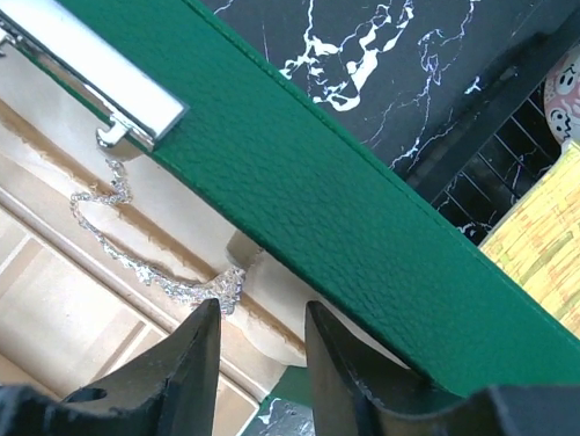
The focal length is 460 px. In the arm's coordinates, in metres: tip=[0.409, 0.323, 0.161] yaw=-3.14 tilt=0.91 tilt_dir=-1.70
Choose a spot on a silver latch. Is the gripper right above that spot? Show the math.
Silver latch: pixel (29, 21)
Going straight down, the gripper lands at: (249, 303)
Error right in the image ≈ -0.047 m
Error up in the image ≈ 0.051 m
Image right, in the arm's axes = (cos(yaw), sin(yaw)) = (cos(-3.14), sin(-3.14)) = (-1.000, -0.002)
Image up, in the arm's axes = (-sin(yaw), cos(yaw)) = (0.002, -1.000)
Move = error right × image right + error up × image up = -0.047 × (-1.000, -0.002) + 0.051 × (0.002, -1.000) = (0.047, -0.051) m
Goal = tip + move = (0.409, 0.323) + (0.047, -0.051) = (0.456, 0.272) m
Length of the move = √(0.047² + (-0.051)²) = 0.069 m
Lined up (within 0.02 m)? 0.069 ≥ 0.02, so no
